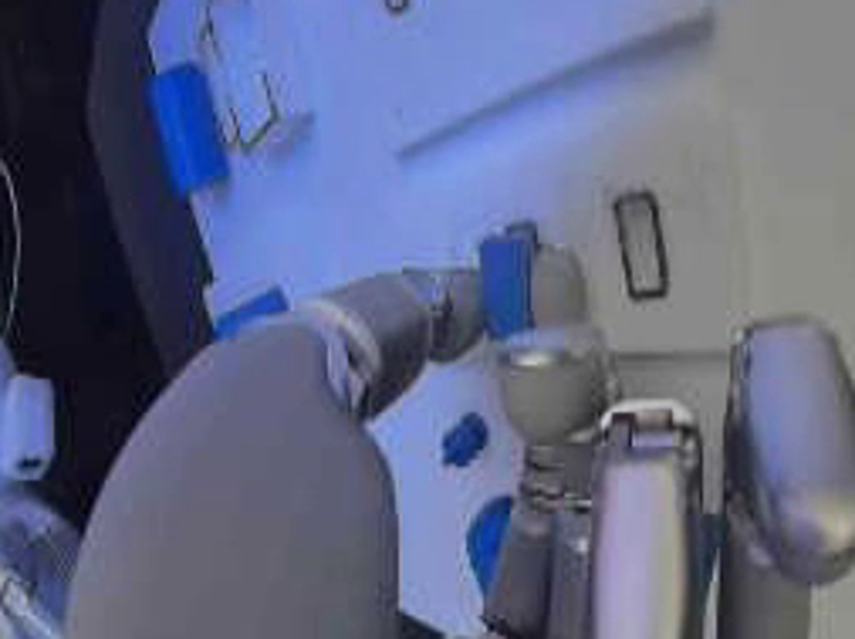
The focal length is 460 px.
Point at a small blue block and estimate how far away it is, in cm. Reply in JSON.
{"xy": [184, 106], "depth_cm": 20.5}
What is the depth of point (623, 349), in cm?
12.4
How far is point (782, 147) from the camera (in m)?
0.087
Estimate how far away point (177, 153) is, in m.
0.211
